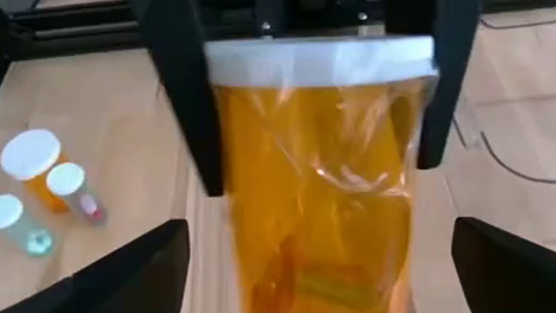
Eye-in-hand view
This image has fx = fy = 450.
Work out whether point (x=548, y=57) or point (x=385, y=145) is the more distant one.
point (x=548, y=57)
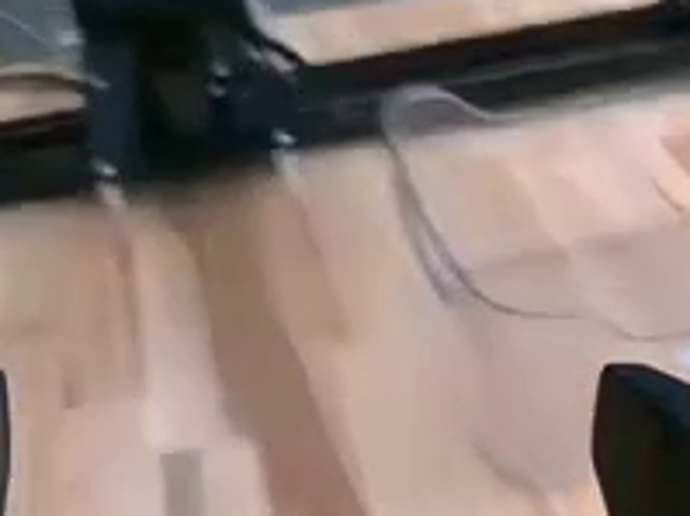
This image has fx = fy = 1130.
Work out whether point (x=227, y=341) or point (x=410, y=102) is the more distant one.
point (x=410, y=102)
